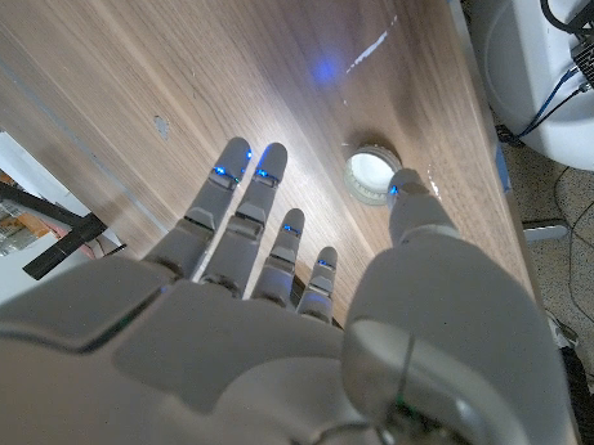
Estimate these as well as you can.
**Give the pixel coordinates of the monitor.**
I can't see the monitor here.

**distance camera point 31,127**
about 0.498 meters

**Find the cap and give the pixel.**
369,172

**Along the viewing direction, how far away is point 170,19?**
about 0.208 meters

